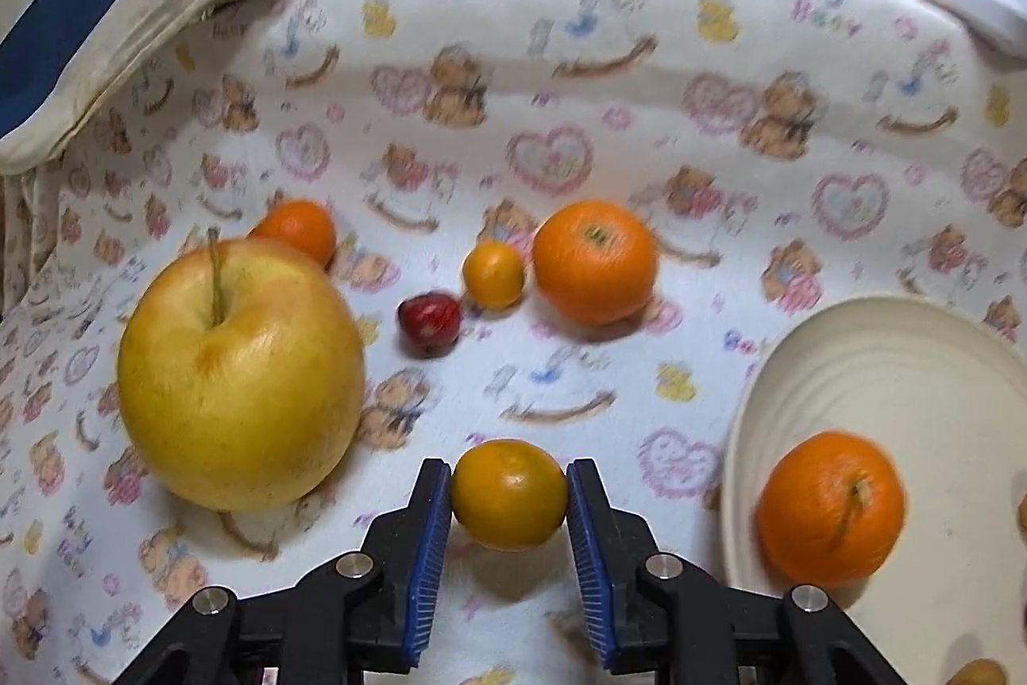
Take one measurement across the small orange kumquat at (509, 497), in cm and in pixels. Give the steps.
Real size ≈ 2.7 cm
Edges: (509, 439), (509, 551)
Size in pixels = 551 - 439 = 112 px
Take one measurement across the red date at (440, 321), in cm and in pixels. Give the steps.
Real size ≈ 2.5 cm
Edges: (400, 332), (463, 315)
Size in pixels = √((463 - 400)² + (332 - 315)²) = 65 px
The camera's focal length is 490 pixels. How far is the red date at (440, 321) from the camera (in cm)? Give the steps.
Depth = focal length × real size / size in pixels = 490 × 2.5 / 65 = 18.8 cm
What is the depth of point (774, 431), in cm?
14.5
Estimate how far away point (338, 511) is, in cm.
15.4
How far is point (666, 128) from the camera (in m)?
0.170
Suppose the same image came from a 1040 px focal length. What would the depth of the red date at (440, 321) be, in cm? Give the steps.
Depth = focal length × real size / size in pixels = 1040 × 2.5 / 65 = 40.0 cm
